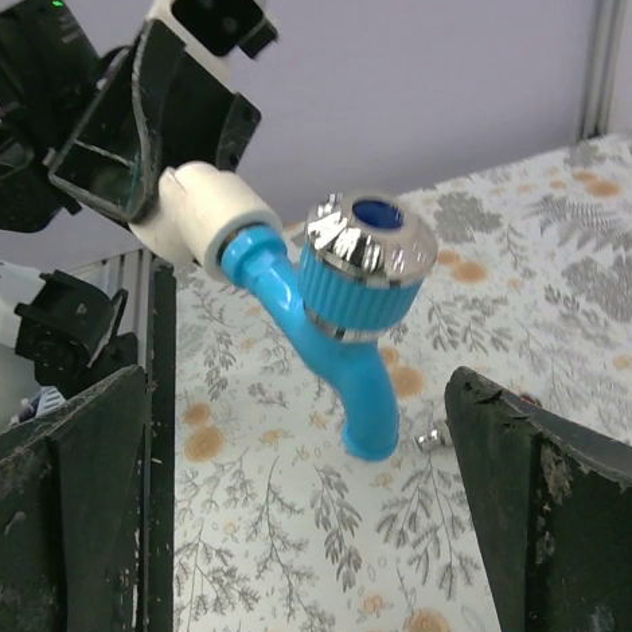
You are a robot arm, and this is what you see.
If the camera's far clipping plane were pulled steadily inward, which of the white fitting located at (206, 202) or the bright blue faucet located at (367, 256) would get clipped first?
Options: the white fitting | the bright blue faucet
the white fitting
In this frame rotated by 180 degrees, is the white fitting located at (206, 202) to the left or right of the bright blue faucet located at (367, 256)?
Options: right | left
right
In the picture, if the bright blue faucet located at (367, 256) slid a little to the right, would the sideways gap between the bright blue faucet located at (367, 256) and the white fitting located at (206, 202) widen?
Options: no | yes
yes
